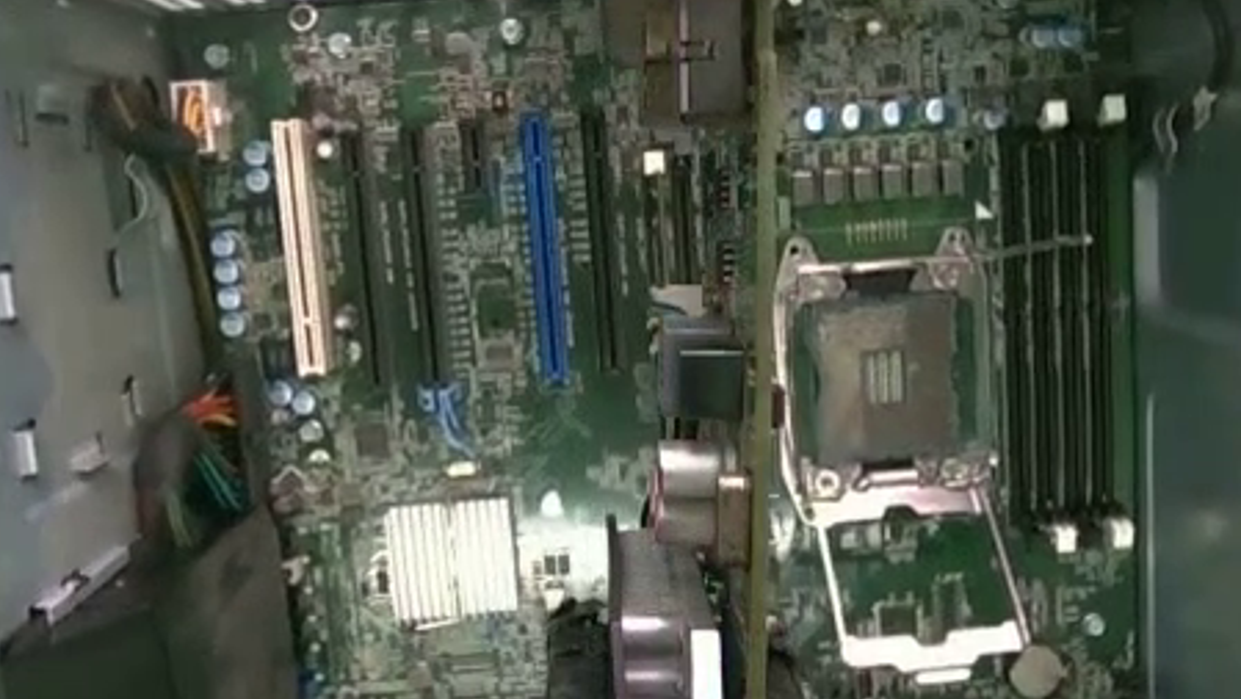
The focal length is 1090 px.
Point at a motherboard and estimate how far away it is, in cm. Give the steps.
Pixel: (462, 238)
Endpoints: (227, 355), (1124, 306)
Size in pixels = sqrt((1124 - 227)^2 + (355 - 306)^2) = 898 px
Physical size ≈ 31.4 cm
Distance = focal length * physical size / size in pixels = 1090 * 31.4 / 898 = 38.1 cm
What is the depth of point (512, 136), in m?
0.373
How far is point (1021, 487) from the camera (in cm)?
38.9
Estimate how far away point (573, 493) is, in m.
0.387
